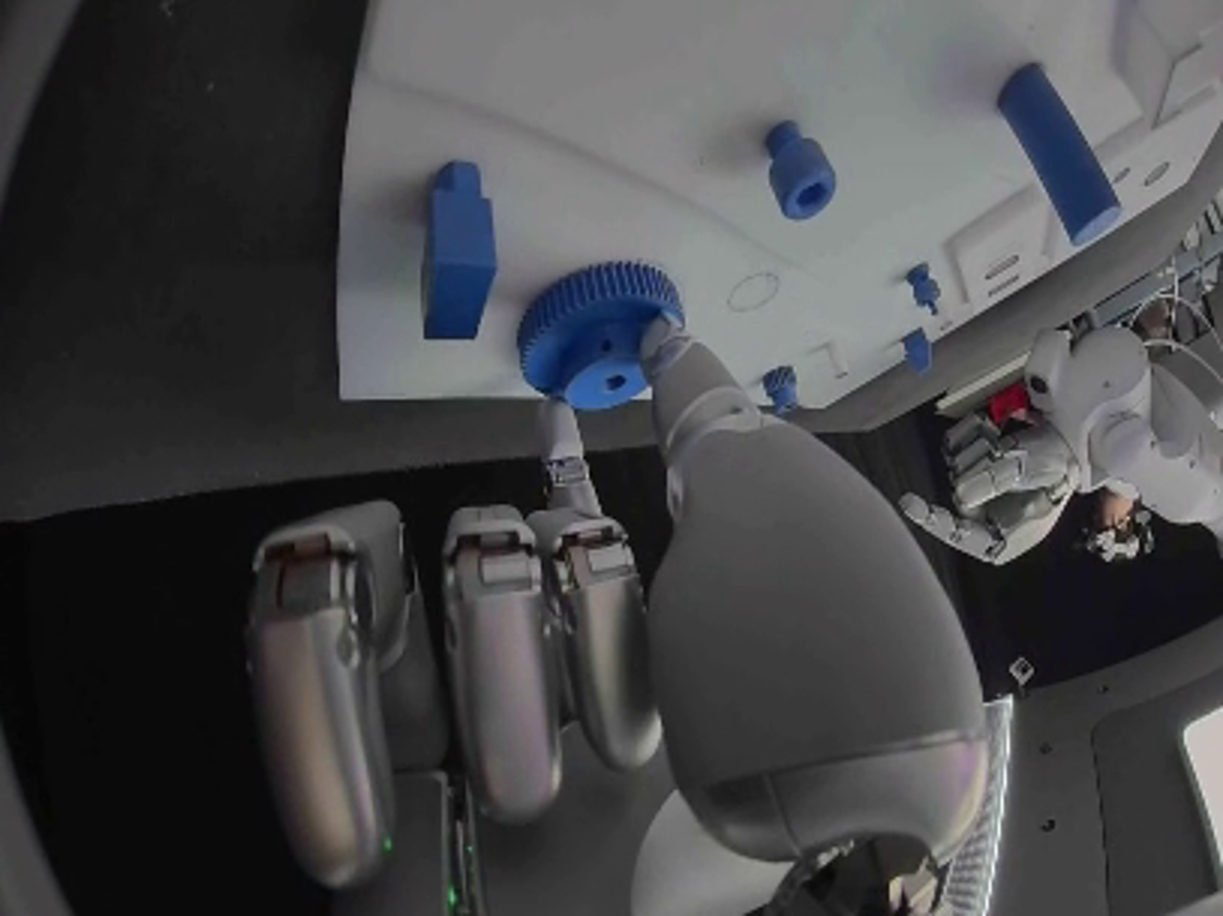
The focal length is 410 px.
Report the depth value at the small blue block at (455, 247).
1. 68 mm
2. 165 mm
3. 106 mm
1
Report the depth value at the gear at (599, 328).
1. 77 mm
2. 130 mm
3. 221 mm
2
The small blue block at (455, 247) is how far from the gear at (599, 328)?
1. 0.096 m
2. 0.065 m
2
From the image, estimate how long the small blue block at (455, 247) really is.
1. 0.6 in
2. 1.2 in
2
